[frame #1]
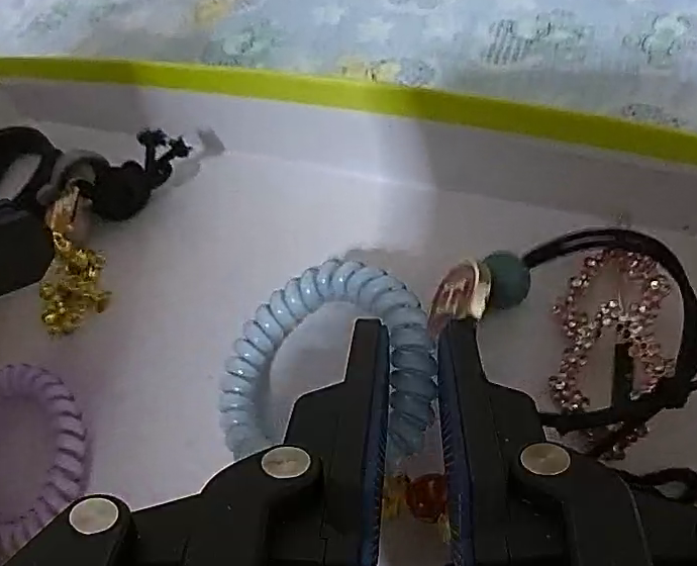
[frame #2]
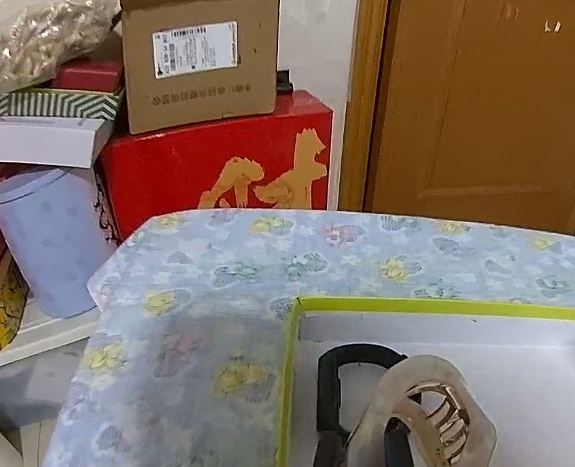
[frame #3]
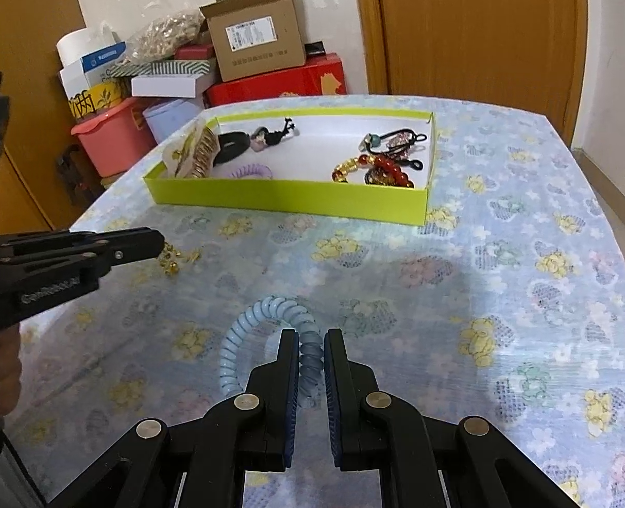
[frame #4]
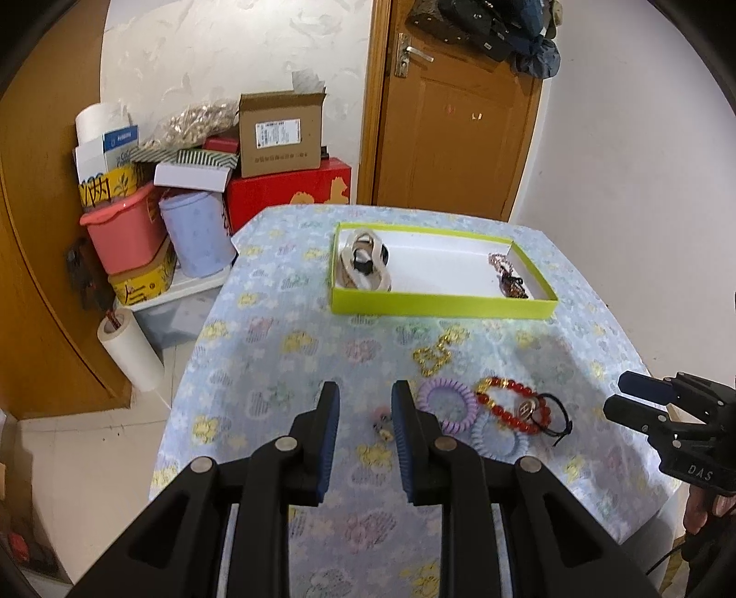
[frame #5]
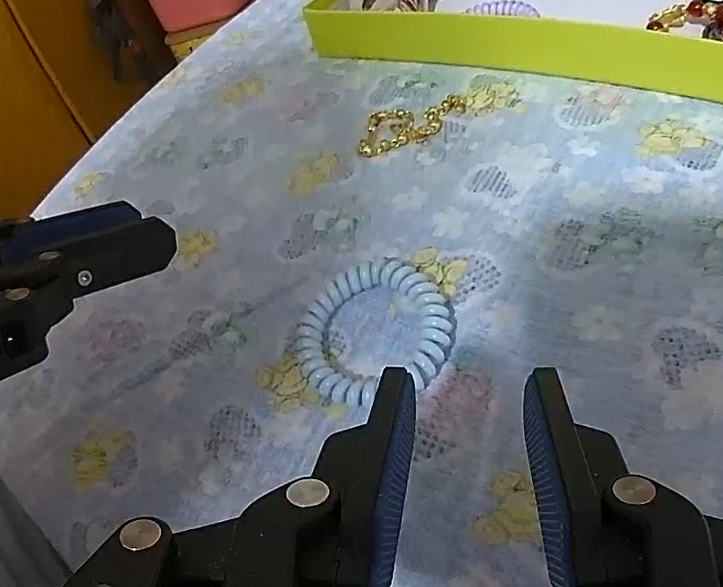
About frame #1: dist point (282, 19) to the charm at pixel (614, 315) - 0.169 meters
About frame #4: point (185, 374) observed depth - 0.220 meters
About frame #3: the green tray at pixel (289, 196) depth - 0.247 meters
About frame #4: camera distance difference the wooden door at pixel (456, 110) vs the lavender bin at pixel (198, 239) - 0.207 meters
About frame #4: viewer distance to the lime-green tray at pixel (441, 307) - 0.294 meters
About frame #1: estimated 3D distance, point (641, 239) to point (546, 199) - 0.031 meters
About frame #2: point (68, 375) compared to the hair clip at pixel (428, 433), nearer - the hair clip at pixel (428, 433)
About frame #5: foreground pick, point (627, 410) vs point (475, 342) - point (627, 410)
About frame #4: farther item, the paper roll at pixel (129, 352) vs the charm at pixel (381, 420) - the paper roll
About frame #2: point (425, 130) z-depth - 0.926 meters
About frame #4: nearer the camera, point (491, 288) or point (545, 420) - point (545, 420)
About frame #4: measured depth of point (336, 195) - 0.868 meters
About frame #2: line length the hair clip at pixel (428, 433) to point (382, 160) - 0.890 meters
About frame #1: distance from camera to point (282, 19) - 0.224 meters
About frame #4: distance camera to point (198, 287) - 0.728 meters
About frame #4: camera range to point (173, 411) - 0.191 meters
